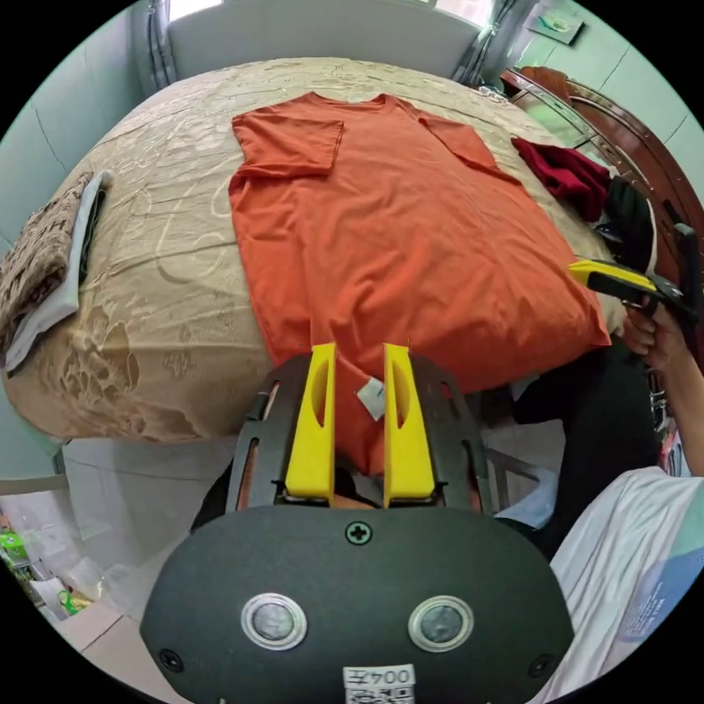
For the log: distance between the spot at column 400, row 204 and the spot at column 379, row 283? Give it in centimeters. 16.3 centimeters
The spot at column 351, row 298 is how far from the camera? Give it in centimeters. 25.0 centimeters
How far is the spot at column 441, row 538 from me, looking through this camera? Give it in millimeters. 44 millimeters
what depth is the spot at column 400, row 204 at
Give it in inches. 12.4 inches
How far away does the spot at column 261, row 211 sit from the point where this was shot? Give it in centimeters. 27.8 centimeters
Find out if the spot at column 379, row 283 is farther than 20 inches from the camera no
